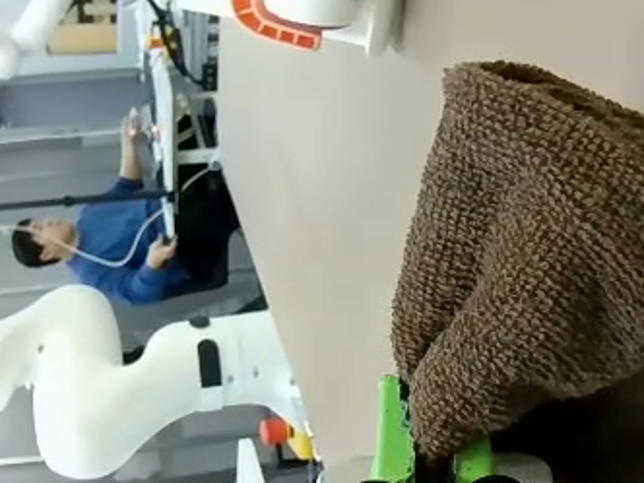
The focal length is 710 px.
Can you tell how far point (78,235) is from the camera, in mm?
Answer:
Its depth is about 2408 millimeters.
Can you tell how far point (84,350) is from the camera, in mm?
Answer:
Its depth is about 770 millimeters.
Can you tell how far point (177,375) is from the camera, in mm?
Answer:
Its depth is about 766 millimeters.
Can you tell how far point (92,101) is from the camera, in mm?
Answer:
Its depth is about 5367 millimeters.
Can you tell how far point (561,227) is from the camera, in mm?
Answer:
Its depth is about 97 millimeters.
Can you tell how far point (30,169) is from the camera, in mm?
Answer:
Its depth is about 4601 millimeters.
